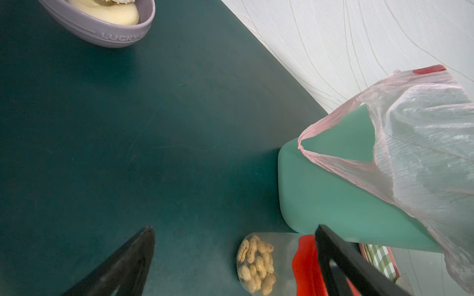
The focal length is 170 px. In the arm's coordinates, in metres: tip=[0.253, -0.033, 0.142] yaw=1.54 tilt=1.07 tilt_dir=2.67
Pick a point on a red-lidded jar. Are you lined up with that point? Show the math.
Red-lidded jar: at (306, 263)
Going straight down, the gripper lands at: (162, 232)
Gap right in the picture ≈ 0.102 m
Gap up in the picture ≈ -0.025 m
Picture right, in the arm's axes = (cos(yaw), sin(yaw)) = (cos(1.54), sin(1.54)) = (0.031, 1.000)
Picture up, in the arm's axes = (-sin(yaw), cos(yaw)) = (-1.000, 0.031)
Move = gap right × picture right + gap up × picture up = 0.102 × (0.031, 1.000) + (-0.025) × (-1.000, 0.031) = (0.028, 0.101) m
Goal = tip + move = (0.253, -0.033) + (0.028, 0.101) = (0.281, 0.068) m
Distance to move = √(0.028² + 0.101²) = 0.105 m
Lined up (within 0.02 m)? 0.105 ≥ 0.02, so no
